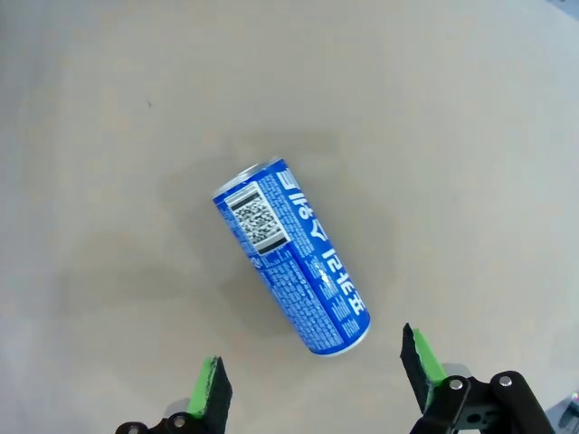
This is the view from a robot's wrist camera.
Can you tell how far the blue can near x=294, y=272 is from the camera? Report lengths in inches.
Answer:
7.8 in
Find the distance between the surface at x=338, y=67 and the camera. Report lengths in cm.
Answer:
23.5 cm
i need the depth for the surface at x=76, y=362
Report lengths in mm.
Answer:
222 mm
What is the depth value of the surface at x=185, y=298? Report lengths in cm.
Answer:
23.8 cm
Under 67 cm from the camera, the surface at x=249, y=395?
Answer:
yes
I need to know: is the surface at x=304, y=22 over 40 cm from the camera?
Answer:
no
